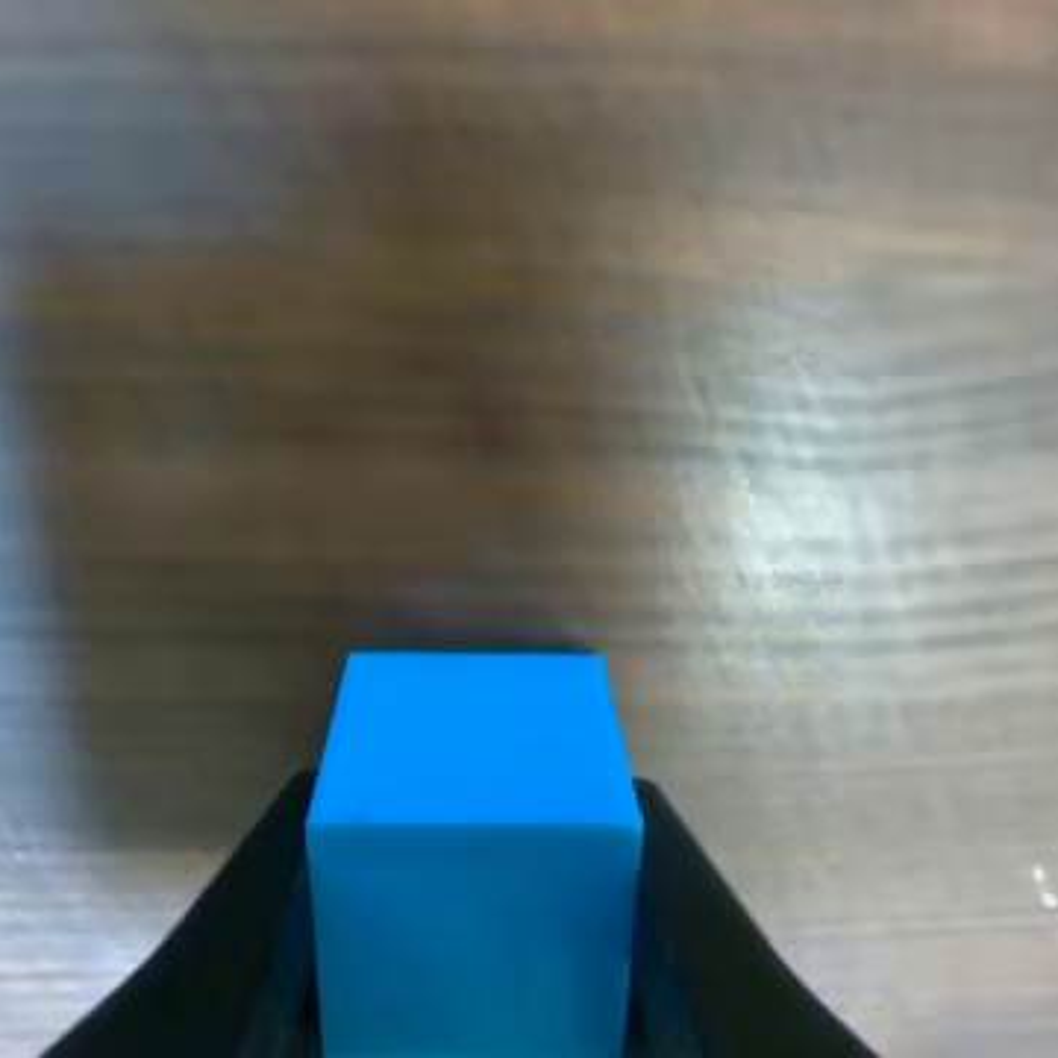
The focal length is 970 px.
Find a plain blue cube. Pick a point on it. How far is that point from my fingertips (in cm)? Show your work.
Where the fingertips would meet: pixel (466, 834), depth ≈ 9.9 cm
Plain blue cube: pixel (477, 824), depth ≈ 7.2 cm
Ahead = object depth − fingertip depth = 7.2 − 9.9 = -2.7 cm
Right of the fingertips ≈ 0.1 cm
Down from the fingertips ≈ -0.9 cm
Distance = √(ahead² + right² + down²) = √((-2.7)² + 0.1² + (-0.9)²) = 2.8 cm
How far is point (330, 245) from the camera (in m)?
0.08
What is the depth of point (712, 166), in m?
0.08
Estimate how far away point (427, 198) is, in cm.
8.1
